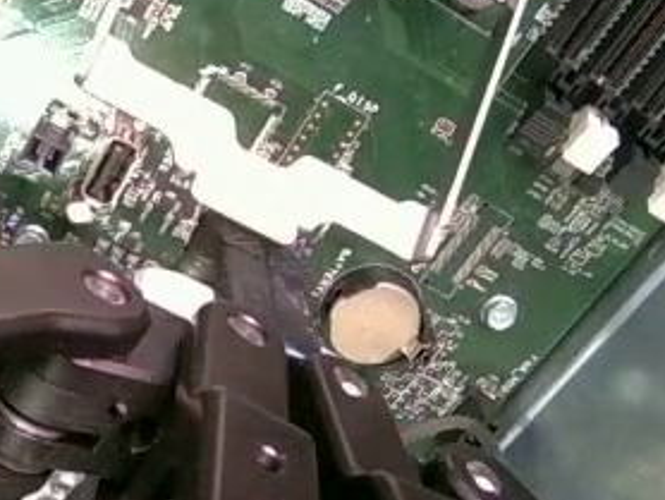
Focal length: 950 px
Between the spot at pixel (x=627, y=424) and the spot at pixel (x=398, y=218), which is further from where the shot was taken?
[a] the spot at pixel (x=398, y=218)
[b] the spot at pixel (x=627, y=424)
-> b
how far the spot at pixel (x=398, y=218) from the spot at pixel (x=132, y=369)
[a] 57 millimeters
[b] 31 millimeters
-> a
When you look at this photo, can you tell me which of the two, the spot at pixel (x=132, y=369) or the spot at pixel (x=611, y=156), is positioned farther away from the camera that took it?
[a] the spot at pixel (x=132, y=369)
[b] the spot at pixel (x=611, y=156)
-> b
